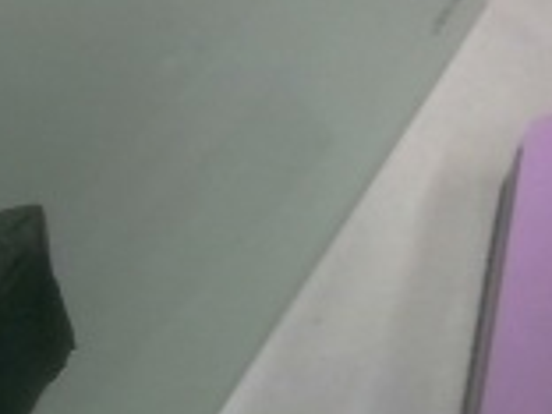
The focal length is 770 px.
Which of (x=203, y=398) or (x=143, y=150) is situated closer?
(x=143, y=150)

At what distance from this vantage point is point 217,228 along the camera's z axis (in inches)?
6.07

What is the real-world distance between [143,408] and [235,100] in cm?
6.2

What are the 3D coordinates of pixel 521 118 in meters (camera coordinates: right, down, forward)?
(0.069, -0.025, 0.211)

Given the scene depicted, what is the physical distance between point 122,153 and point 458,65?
12.5 centimetres

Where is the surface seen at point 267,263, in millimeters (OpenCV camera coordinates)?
(-2, 12, 171)

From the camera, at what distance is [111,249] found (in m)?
0.13

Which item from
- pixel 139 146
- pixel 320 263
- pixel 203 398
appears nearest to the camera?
pixel 139 146

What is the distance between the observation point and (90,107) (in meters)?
0.12

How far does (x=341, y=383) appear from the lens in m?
0.17

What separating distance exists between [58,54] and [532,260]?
101 mm

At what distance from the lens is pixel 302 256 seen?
18.2 centimetres

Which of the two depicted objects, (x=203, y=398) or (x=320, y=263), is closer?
(x=203, y=398)

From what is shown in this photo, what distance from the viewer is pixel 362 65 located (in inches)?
7.19

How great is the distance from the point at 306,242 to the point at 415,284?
0.03 m

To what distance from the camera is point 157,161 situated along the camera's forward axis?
13.6cm

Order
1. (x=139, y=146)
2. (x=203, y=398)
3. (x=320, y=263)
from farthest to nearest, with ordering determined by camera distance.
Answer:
1. (x=320, y=263)
2. (x=203, y=398)
3. (x=139, y=146)

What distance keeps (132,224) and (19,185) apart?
2.5 centimetres

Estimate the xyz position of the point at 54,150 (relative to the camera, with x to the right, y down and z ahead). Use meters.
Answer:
(-0.033, -0.009, 0.118)

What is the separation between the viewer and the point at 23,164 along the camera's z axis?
114mm

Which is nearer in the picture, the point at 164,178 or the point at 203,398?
the point at 164,178

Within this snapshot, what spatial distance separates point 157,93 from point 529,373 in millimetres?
87

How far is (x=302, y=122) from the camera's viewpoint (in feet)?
0.55
